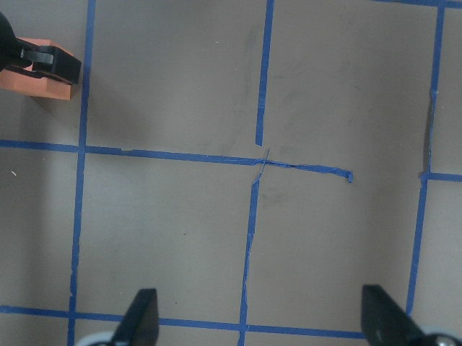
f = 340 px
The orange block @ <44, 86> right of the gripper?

No.

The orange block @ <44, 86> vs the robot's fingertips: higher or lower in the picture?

Higher.

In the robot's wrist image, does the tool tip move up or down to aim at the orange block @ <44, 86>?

Up.

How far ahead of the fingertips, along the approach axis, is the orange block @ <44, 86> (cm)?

25.5cm.

